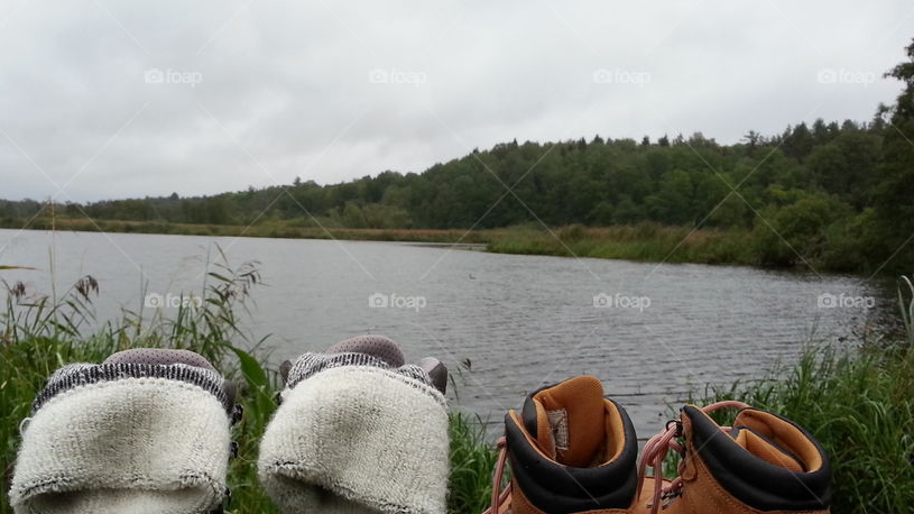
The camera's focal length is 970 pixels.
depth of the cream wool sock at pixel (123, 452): 45.6 cm
